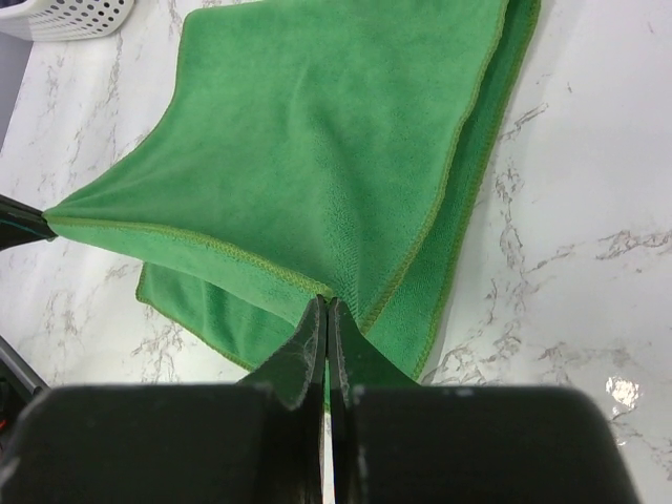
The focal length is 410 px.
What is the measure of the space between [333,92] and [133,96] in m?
0.27

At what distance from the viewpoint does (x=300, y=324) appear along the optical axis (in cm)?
11.9

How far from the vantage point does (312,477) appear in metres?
0.07

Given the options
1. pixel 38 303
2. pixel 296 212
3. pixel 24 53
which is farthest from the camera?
pixel 24 53

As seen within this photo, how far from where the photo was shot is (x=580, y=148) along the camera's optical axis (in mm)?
212

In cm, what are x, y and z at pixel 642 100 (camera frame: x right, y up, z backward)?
(15.2, 7.6, -20.0)

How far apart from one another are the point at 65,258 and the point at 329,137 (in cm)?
37.4

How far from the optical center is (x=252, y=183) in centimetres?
28.4

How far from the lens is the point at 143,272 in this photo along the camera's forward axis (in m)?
0.39

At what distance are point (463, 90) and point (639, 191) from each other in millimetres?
107

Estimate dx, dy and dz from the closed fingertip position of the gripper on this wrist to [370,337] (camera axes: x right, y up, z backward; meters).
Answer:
(0.024, -0.030, -0.101)

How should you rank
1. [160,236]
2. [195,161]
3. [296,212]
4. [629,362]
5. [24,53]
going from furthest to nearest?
[24,53], [195,161], [296,212], [160,236], [629,362]

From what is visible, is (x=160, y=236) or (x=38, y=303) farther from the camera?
(x=38, y=303)

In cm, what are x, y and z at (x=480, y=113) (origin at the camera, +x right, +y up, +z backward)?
(8.5, 8.1, -23.8)

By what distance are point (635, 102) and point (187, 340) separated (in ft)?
1.12

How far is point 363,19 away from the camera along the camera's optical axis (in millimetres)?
285

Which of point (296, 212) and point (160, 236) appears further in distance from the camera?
point (296, 212)

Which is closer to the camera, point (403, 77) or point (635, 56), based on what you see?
point (635, 56)

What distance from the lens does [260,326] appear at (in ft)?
0.99

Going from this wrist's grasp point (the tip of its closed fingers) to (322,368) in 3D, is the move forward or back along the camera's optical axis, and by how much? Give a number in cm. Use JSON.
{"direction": "back", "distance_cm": 5.9}

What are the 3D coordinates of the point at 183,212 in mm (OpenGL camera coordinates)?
(-99, 27, -270)

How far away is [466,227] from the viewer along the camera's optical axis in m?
0.23

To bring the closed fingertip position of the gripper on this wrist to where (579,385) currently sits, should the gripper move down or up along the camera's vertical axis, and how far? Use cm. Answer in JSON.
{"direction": "down", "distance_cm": 4.4}

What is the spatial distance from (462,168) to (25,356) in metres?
0.54

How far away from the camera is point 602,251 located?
7.88 inches

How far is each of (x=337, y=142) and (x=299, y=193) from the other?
0.04 meters

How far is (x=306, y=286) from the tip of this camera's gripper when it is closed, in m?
0.02
